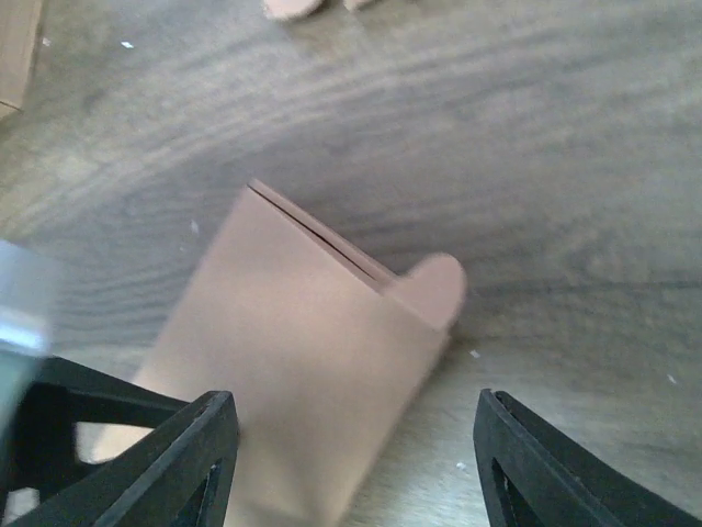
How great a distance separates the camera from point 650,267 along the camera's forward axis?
16.7cm

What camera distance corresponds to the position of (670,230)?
16.6 cm

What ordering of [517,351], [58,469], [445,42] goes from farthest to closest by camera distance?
[445,42] > [517,351] > [58,469]

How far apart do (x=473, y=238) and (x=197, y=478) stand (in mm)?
165

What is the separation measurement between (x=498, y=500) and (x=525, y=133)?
6.73 inches

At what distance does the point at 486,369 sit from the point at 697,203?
0.344 feet

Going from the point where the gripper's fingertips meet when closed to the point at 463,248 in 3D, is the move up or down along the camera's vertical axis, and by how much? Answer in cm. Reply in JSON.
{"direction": "up", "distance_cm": 4.1}

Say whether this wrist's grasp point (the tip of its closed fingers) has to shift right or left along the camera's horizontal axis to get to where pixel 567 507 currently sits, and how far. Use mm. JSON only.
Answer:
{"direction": "right", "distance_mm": 27}

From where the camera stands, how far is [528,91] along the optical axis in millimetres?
206

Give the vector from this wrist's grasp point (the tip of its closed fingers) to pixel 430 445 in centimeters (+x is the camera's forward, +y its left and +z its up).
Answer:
(9.9, -3.6, -4.9)

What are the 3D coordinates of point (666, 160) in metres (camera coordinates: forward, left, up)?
(0.171, -0.129, 0.042)

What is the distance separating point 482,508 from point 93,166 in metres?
0.409

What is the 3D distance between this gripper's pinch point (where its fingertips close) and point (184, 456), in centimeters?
4.0

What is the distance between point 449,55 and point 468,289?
12.9 centimetres

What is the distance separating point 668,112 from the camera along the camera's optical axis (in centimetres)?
17.5

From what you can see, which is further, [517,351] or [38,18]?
[38,18]

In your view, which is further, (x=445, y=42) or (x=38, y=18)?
(x=38, y=18)

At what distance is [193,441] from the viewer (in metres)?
0.070

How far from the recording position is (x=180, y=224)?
1.027ft

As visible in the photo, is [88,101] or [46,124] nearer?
[88,101]

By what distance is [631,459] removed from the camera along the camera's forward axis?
15.8cm

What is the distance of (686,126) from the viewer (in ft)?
0.560

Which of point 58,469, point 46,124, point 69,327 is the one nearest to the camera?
point 58,469

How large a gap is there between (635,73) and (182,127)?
0.299m

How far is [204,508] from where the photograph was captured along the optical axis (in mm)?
80

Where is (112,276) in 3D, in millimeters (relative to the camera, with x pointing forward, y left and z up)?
(342, 191, -10)

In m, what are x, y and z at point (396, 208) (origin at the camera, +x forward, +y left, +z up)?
(0.228, -0.025, 0.029)
